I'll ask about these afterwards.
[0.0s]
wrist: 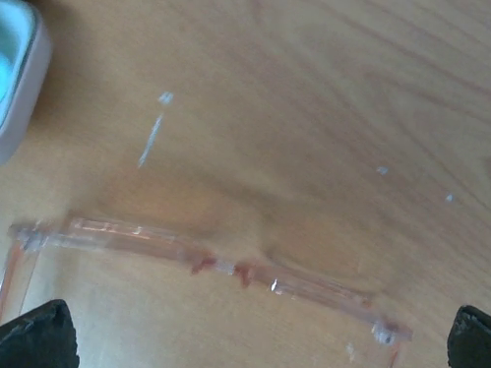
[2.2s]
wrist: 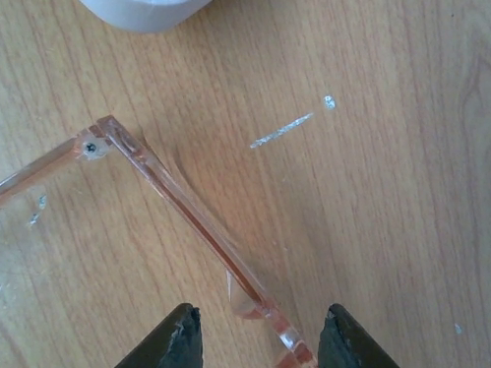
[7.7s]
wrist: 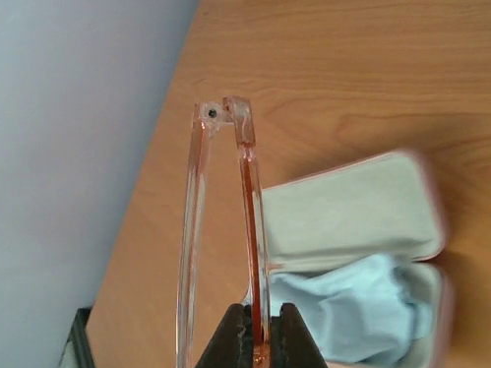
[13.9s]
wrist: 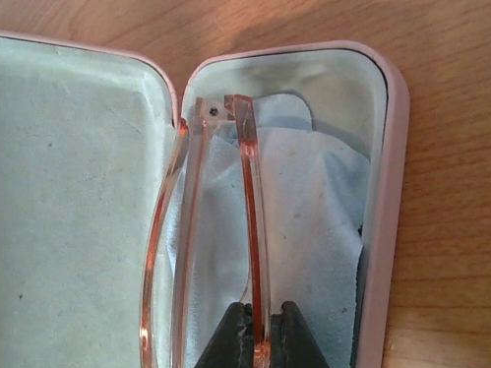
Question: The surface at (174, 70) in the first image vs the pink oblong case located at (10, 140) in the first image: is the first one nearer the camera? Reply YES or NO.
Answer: NO.

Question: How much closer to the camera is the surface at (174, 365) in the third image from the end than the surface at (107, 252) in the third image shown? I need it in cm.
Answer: 72.7

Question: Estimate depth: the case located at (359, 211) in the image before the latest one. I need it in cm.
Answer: 26.9

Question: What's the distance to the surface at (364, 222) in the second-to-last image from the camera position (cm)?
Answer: 26.8

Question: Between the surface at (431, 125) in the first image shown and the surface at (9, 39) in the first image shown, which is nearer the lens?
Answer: surface at (9, 39) in the first image shown

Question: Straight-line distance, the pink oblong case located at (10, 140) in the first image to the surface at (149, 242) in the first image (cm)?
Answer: 6.6

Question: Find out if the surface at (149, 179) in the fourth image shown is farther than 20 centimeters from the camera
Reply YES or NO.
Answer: NO.

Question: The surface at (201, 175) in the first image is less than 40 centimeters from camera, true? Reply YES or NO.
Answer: YES.

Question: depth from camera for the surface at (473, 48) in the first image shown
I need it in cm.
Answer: 17.7

